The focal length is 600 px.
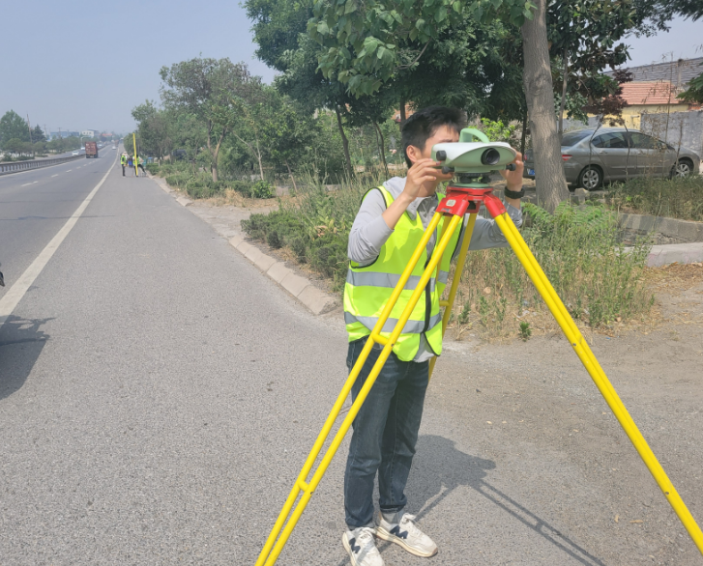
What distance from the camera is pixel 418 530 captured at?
2.60m

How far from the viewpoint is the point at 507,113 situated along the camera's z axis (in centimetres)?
1703

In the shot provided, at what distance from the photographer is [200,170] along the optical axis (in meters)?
37.9

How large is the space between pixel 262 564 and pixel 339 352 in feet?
10.00

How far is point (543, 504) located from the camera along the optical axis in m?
2.88

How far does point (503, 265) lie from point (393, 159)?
14.2 metres

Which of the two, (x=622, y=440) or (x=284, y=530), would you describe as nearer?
(x=284, y=530)

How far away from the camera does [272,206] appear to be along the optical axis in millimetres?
17500

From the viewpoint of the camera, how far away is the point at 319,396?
4.16m

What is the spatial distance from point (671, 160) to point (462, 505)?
1293cm

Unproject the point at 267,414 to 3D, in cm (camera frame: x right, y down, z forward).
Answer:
(-54, 85, 387)

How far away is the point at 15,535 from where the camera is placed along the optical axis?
265 centimetres

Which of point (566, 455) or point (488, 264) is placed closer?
point (566, 455)

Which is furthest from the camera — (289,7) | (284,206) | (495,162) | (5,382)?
(289,7)

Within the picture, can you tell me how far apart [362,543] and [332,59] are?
655cm

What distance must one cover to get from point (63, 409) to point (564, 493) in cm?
312

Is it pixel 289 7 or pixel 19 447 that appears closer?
pixel 19 447

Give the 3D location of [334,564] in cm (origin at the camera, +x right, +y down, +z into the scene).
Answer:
(-7, 117, 249)

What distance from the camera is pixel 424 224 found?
7.41ft

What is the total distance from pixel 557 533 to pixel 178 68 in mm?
31742

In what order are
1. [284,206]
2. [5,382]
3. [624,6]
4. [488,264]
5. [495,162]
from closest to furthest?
[495,162] → [5,382] → [488,264] → [624,6] → [284,206]

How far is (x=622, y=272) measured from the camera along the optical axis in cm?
568

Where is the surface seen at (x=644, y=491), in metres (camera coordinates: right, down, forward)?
(1.45, 1.03, 2.97)
